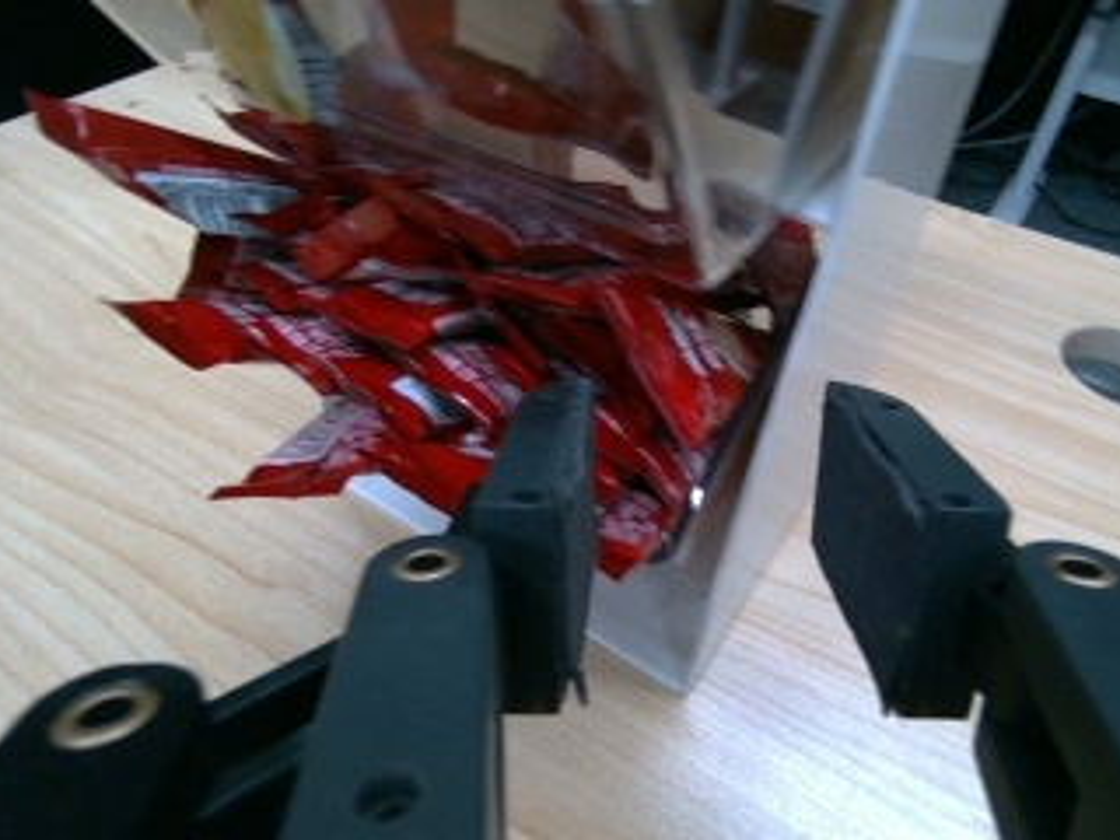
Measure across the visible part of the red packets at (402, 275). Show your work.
Actual span ~ 5.5 cm
Edges: (361, 475), (426, 160)
Apparent span = sqrt((426 - 361)**2 + (475 - 160)**2) = 322 px
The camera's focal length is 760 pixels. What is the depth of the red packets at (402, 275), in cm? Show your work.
Distance = focal length * actual span / apparent span = 760 * 5.5 / 322 = 13.0 cm
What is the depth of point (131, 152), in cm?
14.2
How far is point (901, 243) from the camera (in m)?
0.199
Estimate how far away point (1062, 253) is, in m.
0.358
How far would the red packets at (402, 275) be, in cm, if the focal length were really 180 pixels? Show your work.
Distance = focal length * actual span / apparent span = 180 * 5.5 / 322 = 3.1 cm
